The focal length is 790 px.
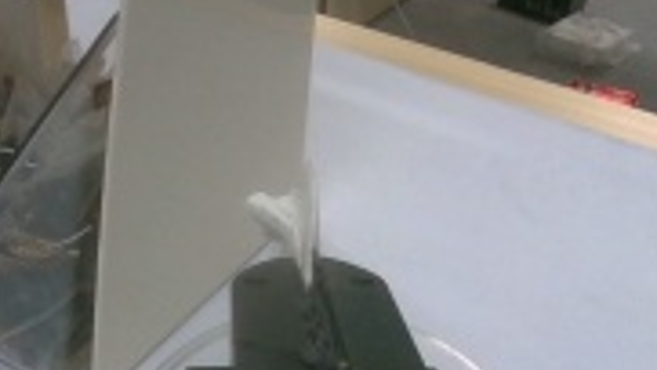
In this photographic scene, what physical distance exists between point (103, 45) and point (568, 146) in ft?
0.83

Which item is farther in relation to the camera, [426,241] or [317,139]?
[317,139]

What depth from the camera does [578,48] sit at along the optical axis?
6.208 feet

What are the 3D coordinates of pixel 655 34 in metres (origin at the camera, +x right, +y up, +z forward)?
(0.770, 0.353, 2.047)

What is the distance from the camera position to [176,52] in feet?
0.70

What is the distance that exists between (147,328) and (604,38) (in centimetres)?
183.4

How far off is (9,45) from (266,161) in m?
0.10

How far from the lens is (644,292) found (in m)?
0.31

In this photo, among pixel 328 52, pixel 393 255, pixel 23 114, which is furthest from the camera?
pixel 328 52

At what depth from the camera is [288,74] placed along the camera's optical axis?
277 millimetres

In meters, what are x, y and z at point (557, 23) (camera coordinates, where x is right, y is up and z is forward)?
(0.522, 0.370, 1.970)

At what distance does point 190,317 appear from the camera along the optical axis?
27.3 cm

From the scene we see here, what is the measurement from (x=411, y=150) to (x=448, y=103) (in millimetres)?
49

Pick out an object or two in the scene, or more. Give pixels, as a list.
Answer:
- small white tag (284,219)

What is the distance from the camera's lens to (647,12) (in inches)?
84.44

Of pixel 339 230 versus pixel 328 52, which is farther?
pixel 328 52

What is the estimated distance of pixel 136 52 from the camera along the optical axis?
199 millimetres

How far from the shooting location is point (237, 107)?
0.829 ft
